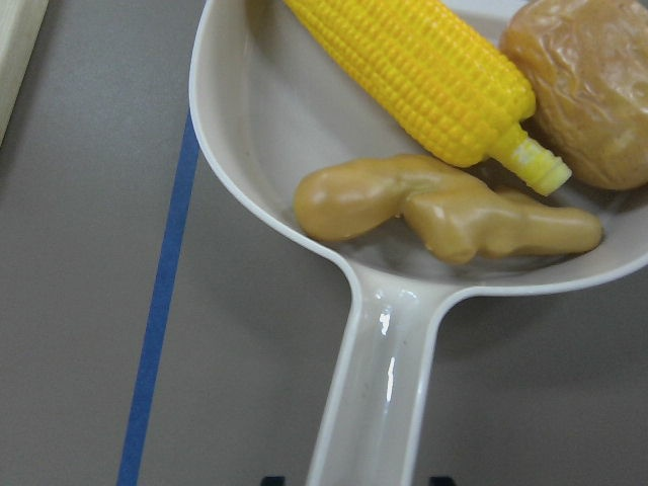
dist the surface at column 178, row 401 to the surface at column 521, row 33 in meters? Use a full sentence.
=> The direct distance between the surface at column 178, row 401 and the surface at column 521, row 33 works out to 0.225 metres.
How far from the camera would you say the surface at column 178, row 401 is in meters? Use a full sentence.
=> The estimated depth of the surface at column 178, row 401 from the camera is 0.227 metres.
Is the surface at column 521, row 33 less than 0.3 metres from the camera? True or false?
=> true
